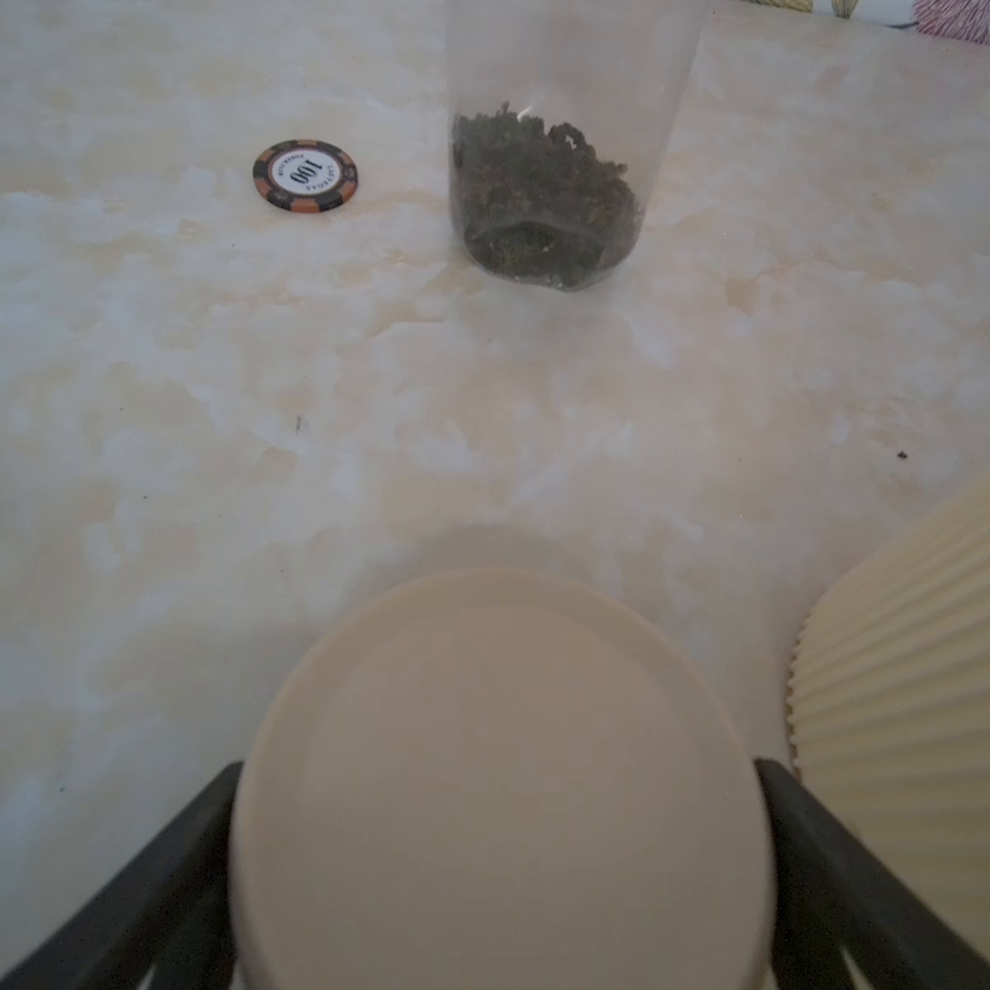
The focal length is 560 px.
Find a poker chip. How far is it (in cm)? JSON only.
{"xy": [308, 176], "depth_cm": 22.0}
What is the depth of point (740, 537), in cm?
17.3
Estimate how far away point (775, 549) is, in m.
0.172
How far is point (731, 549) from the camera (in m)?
0.170
